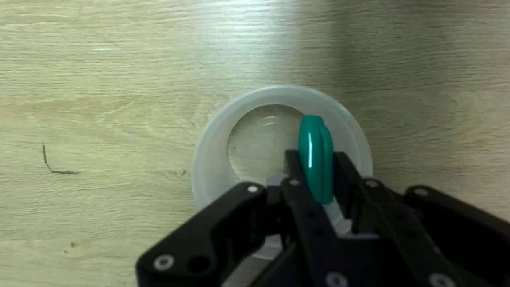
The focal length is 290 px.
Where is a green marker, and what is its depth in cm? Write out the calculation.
Pixel: (312, 139)
Endpoints: (300, 159), (332, 159)
Size in the image = 332 − 300 = 32 px
Actual size ≈ 1.8 cm
Distance = focal length × actual size ÷ size in the image = 290 × 1.8 ÷ 32 = 16.3 cm
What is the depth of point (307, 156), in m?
0.156
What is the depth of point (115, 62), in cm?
26.0
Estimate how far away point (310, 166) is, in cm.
15.3
